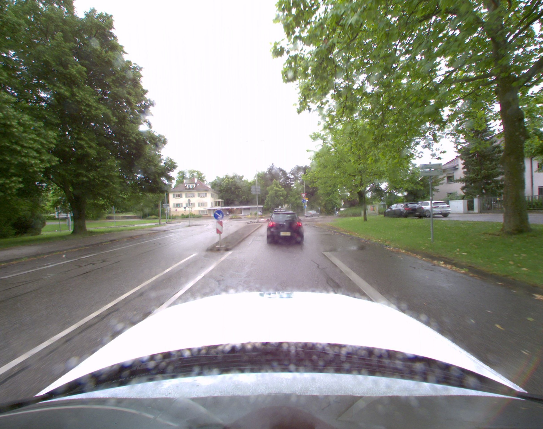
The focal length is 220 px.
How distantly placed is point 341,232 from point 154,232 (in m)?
16.7

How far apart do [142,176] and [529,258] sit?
26.1m

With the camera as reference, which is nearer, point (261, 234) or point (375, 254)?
point (375, 254)

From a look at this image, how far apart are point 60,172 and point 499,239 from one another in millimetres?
24527

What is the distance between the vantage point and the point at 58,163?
11.6 m

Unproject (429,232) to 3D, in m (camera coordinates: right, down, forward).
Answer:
(7.15, 0.78, 9.83)

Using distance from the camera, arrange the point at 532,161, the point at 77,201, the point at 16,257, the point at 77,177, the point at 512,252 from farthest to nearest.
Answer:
the point at 532,161
the point at 77,201
the point at 77,177
the point at 16,257
the point at 512,252

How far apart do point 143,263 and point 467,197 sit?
105ft

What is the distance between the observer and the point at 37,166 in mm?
10520

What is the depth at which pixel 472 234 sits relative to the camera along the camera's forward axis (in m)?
8.27

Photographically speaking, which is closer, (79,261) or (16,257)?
(79,261)

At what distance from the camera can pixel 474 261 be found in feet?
18.1

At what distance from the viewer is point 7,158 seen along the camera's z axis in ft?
32.1

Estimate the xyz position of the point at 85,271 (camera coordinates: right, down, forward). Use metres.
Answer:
(-5.17, 1.56, 6.14)

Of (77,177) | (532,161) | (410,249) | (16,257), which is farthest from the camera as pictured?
(532,161)

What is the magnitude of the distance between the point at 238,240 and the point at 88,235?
13.8 metres

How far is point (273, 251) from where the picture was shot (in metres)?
8.04

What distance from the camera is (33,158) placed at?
10304 mm

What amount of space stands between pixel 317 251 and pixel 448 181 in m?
37.1

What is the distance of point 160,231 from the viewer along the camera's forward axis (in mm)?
21606

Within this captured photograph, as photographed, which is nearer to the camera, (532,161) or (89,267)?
(89,267)

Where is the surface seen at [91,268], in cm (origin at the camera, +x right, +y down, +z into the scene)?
(-552, 161, 676)

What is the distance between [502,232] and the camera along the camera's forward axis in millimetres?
7589
